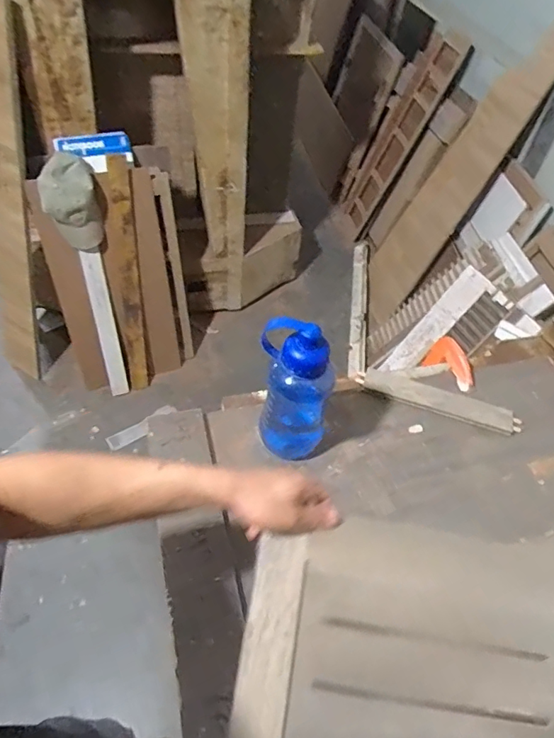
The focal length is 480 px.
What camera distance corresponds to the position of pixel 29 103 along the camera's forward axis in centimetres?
118.8

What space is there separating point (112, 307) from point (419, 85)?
1712mm

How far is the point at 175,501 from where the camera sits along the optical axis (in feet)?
1.50

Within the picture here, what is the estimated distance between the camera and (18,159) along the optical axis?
1279mm

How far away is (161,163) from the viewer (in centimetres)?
146.6

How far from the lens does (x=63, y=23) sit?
3.304 feet

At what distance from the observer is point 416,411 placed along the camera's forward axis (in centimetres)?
90.8

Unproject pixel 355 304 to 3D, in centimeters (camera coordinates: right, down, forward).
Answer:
(38.1, -31.3, 232.6)

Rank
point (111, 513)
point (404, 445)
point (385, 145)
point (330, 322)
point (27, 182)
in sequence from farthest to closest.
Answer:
point (385, 145) > point (330, 322) > point (27, 182) > point (404, 445) > point (111, 513)

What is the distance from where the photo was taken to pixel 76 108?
4.006 feet

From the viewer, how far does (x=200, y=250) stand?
1.88 metres

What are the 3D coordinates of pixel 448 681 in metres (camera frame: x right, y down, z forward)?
(0.176, 0.322, 0.496)

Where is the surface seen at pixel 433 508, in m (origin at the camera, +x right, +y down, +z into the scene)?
(0.261, 0.233, 0.806)

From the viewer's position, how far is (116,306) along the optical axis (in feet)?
5.62

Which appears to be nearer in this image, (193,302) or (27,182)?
(27,182)

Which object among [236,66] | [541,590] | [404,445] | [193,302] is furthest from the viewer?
[193,302]

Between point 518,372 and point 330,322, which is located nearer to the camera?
point 518,372

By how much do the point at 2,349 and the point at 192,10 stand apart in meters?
1.32

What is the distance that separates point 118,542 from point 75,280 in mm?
857

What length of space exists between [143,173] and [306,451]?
109.7cm

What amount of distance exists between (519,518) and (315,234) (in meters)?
2.07

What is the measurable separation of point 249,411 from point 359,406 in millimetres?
208
